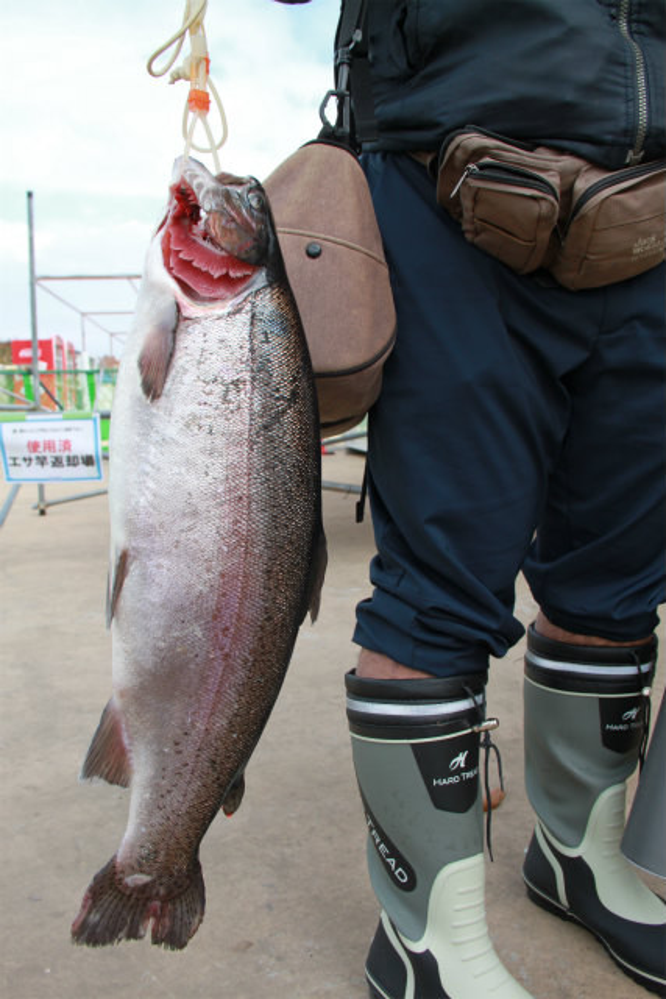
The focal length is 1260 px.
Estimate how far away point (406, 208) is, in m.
1.204
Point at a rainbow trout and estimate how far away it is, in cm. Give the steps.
Pixel: (203, 547)
Edge pixels: (166, 946), (240, 178)
Apparent size = sqrt((240 - 166)^2 + (946 - 178)^2) = 772 px
Actual size ≈ 68.4 cm
Depth = focal length * actual size / apparent size = 1260 * 68.4 / 772 = 111.6 cm
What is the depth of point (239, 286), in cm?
112.4
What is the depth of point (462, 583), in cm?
116.5
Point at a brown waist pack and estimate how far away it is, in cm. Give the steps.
Pixel: (336, 277)
Edge pixels: (314, 142), (357, 420)
Apparent size = sqrt((357 - 314)^2 + (420 - 142)^2) = 281 px
Actual size ≈ 25.9 cm
Depth = focal length * actual size / apparent size = 1260 * 25.9 / 281 = 116.1 cm
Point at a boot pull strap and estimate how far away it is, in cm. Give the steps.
Pixel: (498, 757)
Edge pixels: (490, 718), (490, 859)
Apparent size = 859 - 718 = 141 px
Actual size ≈ 13.6 cm
Depth = focal length * actual size / apparent size = 1260 * 13.6 / 141 = 121.5 cm
